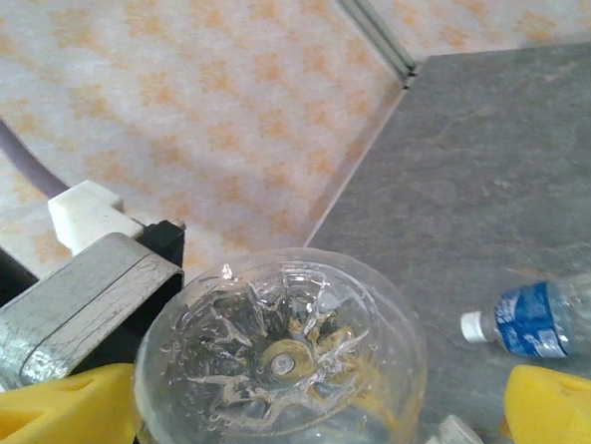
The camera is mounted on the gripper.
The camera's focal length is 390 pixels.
Question: Check the distance from my fingertips to the bottle at column 583, row 313. [inches]
Answer: 12.2 inches

